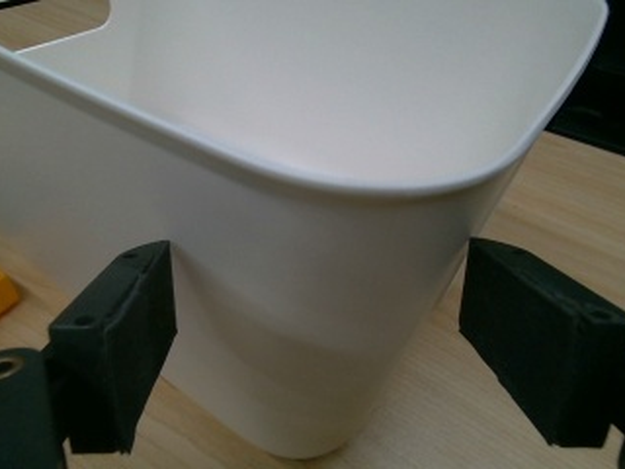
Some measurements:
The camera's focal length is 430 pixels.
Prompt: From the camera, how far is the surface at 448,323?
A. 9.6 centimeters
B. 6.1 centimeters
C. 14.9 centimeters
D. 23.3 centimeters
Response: D

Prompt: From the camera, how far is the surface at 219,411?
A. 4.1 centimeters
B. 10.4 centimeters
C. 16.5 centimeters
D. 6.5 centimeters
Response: C

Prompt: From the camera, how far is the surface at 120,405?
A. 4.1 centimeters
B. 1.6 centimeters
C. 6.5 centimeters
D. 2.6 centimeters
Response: C

